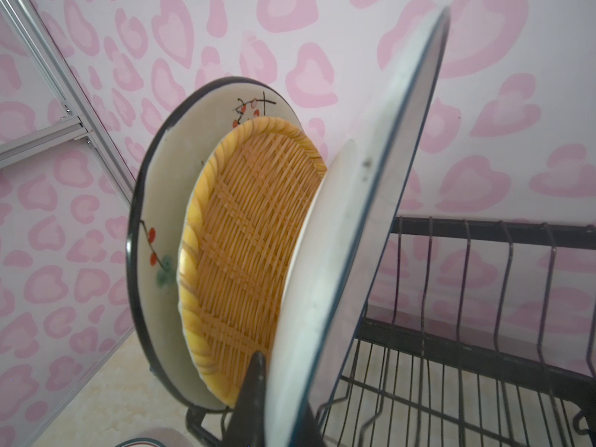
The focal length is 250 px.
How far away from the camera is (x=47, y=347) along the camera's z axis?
0.447 meters

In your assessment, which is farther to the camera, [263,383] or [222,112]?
[222,112]

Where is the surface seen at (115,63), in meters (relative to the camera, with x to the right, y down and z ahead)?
(-0.302, -0.247, 0.379)

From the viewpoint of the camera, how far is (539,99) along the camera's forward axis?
0.229 metres

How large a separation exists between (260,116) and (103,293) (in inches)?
23.89

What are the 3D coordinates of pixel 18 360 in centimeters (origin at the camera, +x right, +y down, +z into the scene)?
(-52.6, 24.2, 41.0)

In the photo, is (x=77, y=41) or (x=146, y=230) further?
(x=77, y=41)

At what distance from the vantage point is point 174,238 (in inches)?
4.34

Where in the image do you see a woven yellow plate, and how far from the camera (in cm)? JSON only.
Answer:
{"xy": [250, 239], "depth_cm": 15.3}

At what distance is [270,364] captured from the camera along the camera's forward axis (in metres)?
0.074

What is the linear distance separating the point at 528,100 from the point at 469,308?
0.247 m

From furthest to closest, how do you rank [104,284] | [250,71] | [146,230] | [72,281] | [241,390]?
1. [104,284]
2. [72,281]
3. [250,71]
4. [146,230]
5. [241,390]

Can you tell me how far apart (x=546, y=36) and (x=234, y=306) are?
288 millimetres

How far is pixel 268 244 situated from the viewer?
170 mm

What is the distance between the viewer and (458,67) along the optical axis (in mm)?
236

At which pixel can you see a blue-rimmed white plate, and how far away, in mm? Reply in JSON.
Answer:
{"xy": [347, 251], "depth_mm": 65}

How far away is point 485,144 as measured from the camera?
0.852 feet

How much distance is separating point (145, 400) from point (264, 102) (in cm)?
49.6

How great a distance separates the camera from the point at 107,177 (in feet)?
1.705

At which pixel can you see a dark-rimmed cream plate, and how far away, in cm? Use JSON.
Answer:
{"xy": [157, 216], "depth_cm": 10.1}
